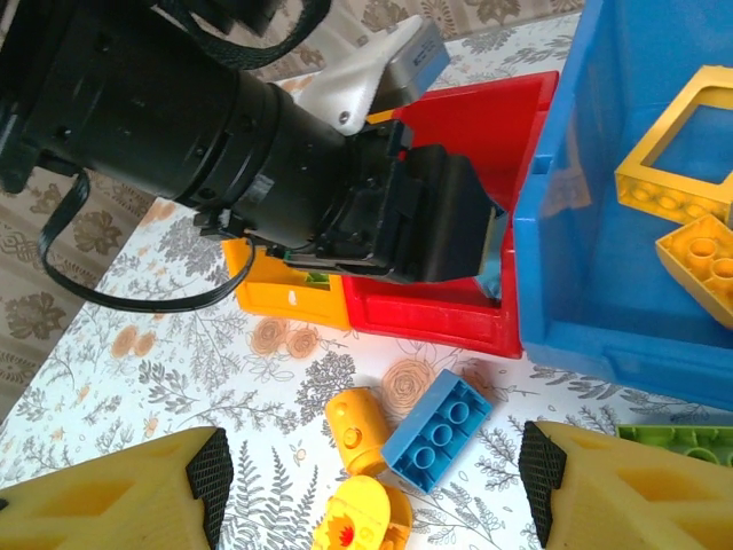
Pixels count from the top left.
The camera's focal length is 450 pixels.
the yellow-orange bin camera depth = 35 centimetres
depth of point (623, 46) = 29 centimetres
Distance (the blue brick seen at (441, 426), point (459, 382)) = 3 centimetres
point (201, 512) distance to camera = 8 centimetres
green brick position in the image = (676, 435)
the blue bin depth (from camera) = 28 centimetres
